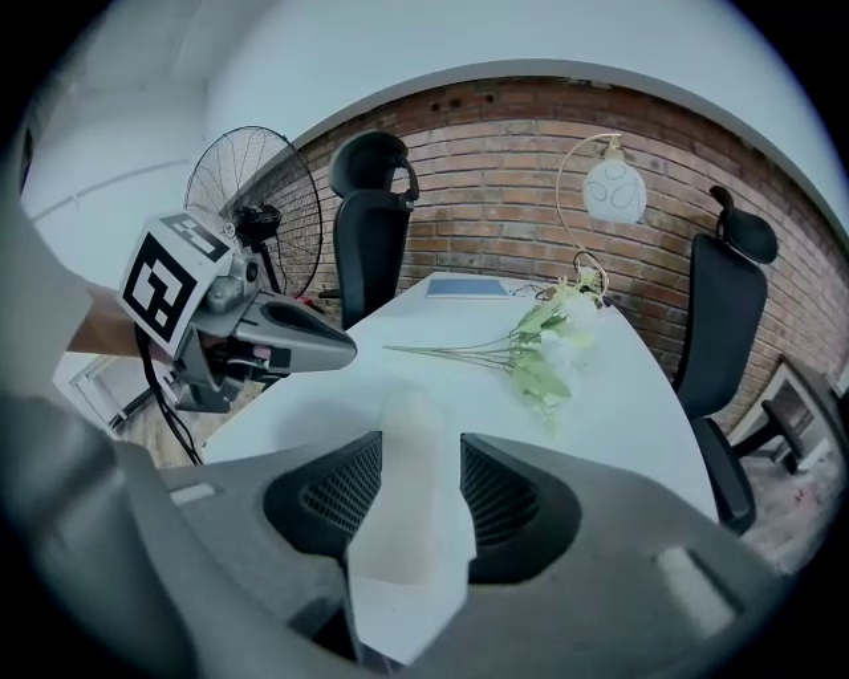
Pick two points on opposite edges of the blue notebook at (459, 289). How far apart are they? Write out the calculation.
True size ≈ 21.8 cm
Edges: (427, 289), (504, 289)
Apparent size = 504 - 427 = 77 px
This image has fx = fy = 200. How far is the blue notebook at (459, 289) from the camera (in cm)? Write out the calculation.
Depth = focal length * true size / apparent size = 200 * 21.8 / 77 = 56.6 cm
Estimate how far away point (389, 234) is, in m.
0.494
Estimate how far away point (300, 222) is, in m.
1.040
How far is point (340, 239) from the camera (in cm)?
31.1
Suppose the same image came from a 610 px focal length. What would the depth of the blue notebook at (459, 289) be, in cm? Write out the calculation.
Depth = focal length * true size / apparent size = 610 * 21.8 / 77 = 172.7 cm
